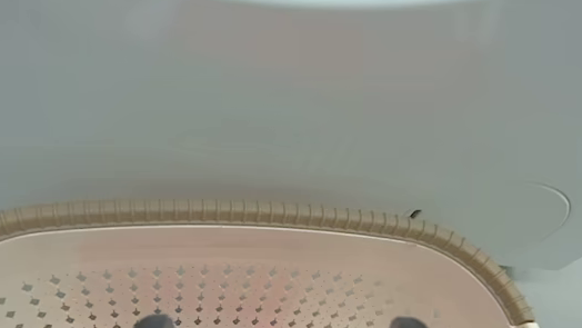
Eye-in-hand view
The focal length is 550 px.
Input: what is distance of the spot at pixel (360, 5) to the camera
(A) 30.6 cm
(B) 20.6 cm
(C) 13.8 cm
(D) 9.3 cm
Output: (B)
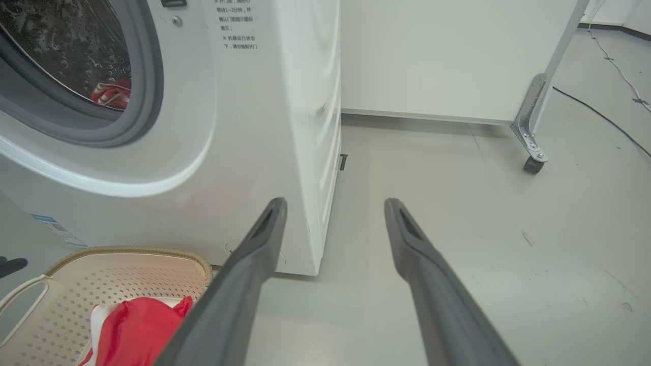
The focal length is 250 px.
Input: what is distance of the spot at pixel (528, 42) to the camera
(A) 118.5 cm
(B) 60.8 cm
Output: (B)
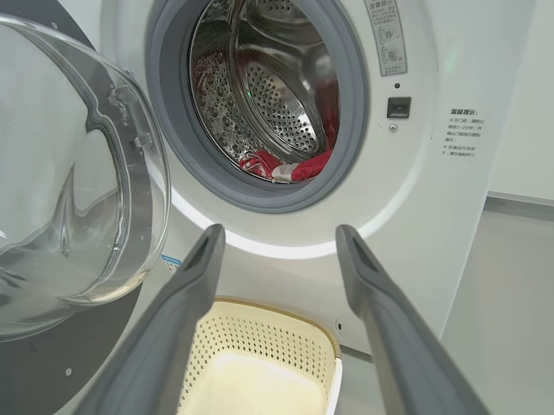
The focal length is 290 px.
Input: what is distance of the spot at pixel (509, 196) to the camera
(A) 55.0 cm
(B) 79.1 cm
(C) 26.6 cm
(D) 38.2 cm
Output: (B)
